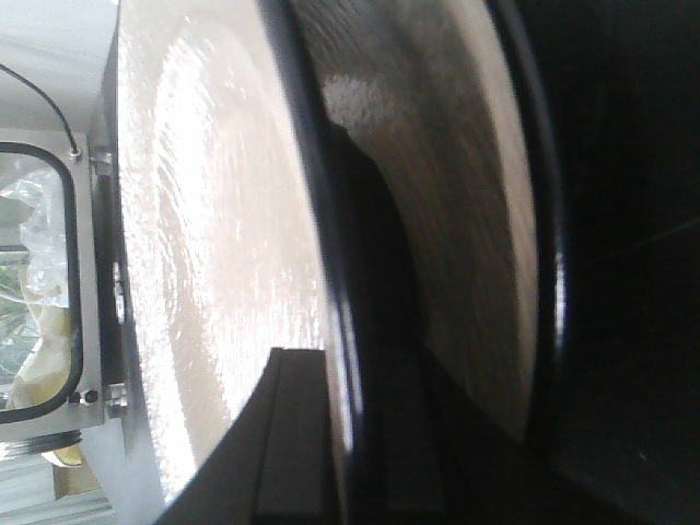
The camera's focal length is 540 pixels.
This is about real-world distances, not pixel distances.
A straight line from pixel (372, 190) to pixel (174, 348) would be 15.1 cm long.
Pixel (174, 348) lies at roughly 25.4 cm from the camera.
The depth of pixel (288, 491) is 6.7 cm.
